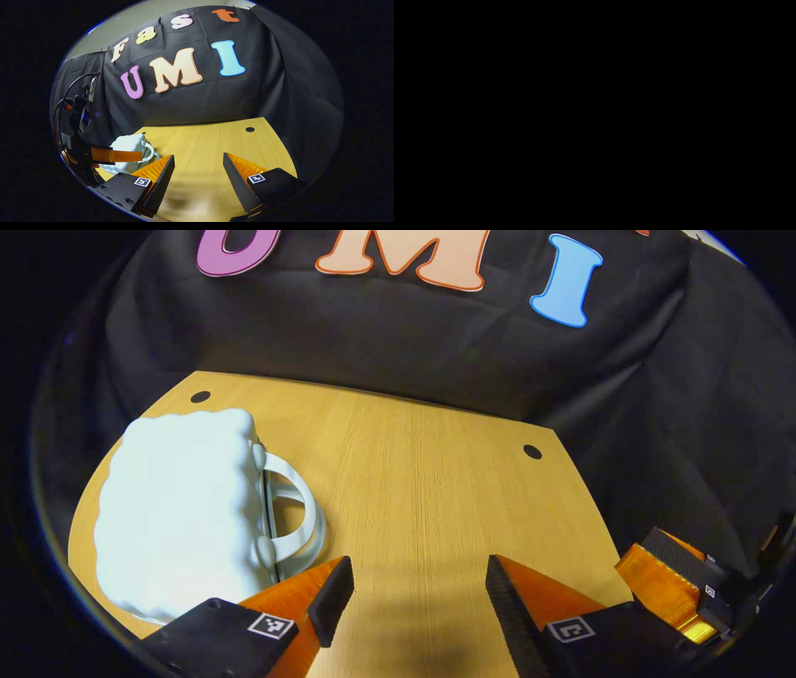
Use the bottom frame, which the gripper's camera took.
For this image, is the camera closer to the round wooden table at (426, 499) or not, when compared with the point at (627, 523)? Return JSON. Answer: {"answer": true}
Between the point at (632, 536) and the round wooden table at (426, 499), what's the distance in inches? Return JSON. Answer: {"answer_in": 28.4}
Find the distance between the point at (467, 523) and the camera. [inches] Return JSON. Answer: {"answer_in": 15.7}
